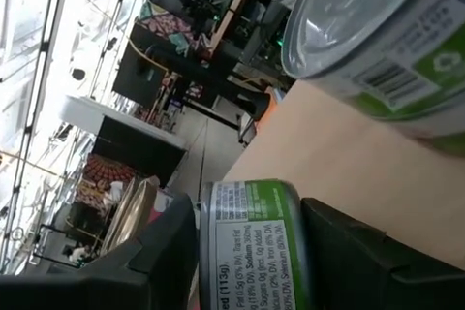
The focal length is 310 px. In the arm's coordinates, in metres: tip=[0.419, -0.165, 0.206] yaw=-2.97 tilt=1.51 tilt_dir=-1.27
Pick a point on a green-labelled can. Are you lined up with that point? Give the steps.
Green-labelled can: pixel (250, 257)
Going straight down, the gripper lands at: (380, 259)
Gap right in the picture ≈ 0.004 m
Gap up in the picture ≈ -0.026 m
Picture right, in the arm's axes = (cos(yaw), sin(yaw)) = (cos(-2.97), sin(-2.97)) = (-0.985, -0.171)
Picture up, in the arm's axes = (-sin(yaw), cos(yaw)) = (0.171, -0.985)
Move = gap right * picture right + gap up * picture up = 0.004 * (-0.985, -0.171) + (-0.026) * (0.171, -0.985) = (-0.008, 0.025) m
Goal = tip + move = (0.419, -0.165) + (-0.008, 0.025) = (0.411, -0.140) m
Length of the move = sqrt((-0.008)^2 + 0.025^2) = 0.026 m
Lined up (within 0.02 m)? 0.026 >= 0.02, so no
